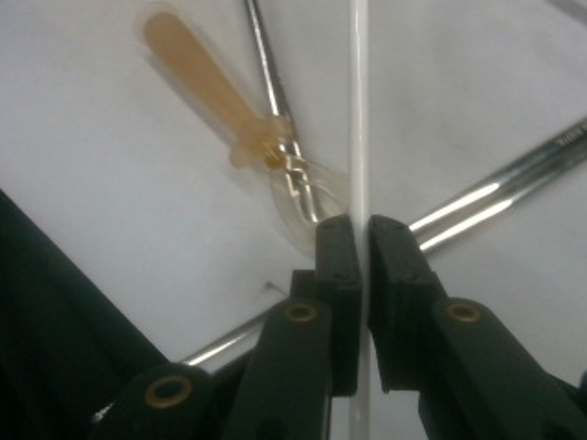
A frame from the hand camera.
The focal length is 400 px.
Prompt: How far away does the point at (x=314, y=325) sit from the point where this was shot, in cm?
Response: About 6 cm

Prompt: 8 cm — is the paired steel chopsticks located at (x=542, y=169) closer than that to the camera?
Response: No

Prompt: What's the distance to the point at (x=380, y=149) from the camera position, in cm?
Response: About 16 cm

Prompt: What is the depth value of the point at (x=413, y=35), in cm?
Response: About 17 cm

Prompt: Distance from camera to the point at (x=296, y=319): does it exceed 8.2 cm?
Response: No

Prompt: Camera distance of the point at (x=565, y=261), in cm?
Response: About 14 cm

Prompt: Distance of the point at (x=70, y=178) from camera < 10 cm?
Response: No

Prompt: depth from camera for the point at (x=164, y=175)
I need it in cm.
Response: About 17 cm

